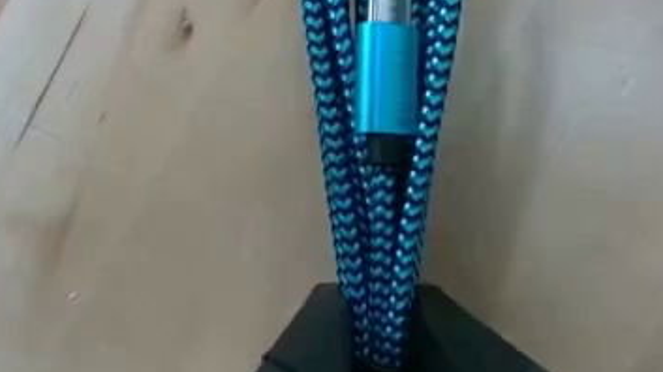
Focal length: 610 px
Pixel [615, 139] has a depth from the camera of 10.0 cm.
Pixel [477, 17] lies at a distance from pixel [615, 139] of about 3.0 cm.
The photo places pixel [481, 162] at a depth of 10.3 cm.
